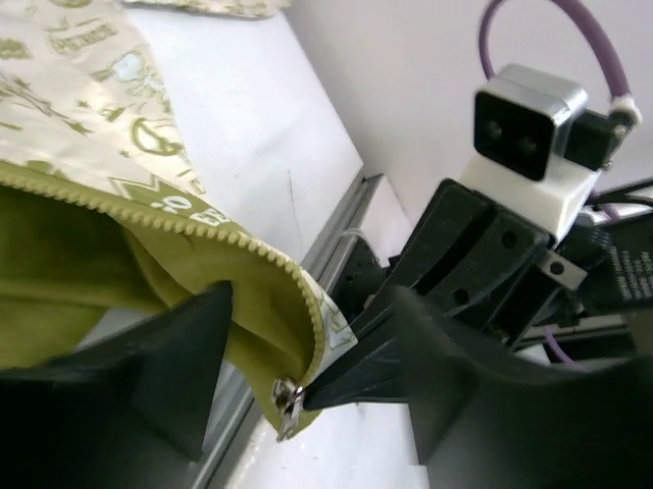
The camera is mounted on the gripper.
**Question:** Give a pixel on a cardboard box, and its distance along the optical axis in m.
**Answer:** I can't see the cardboard box here.

**Question:** Locate the olive zipper strip and estimate the distance from the camera (m).
**Answer:** (x=194, y=229), 0.11 m

**Question:** At which pixel can you see the metal slider, and how far away, in m?
**Answer:** (x=289, y=399), 0.17 m

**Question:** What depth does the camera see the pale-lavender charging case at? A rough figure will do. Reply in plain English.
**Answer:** I don't see the pale-lavender charging case anywhere in the frame.

**Question:** Order the point at (x=559, y=414) and the point at (x=354, y=380) by distance to the camera: which is closest? Reply in plain English.
**Answer:** That would be the point at (x=559, y=414).

**Question:** How much more remote from the camera is the point at (x=317, y=59) than the point at (x=104, y=109)? A rough figure will do. Reply in plain English.
**Answer:** 0.38 m.

**Question:** Where in the image do you see a rail, and how far from the camera (in m)?
**Answer:** (x=332, y=229), 0.56 m

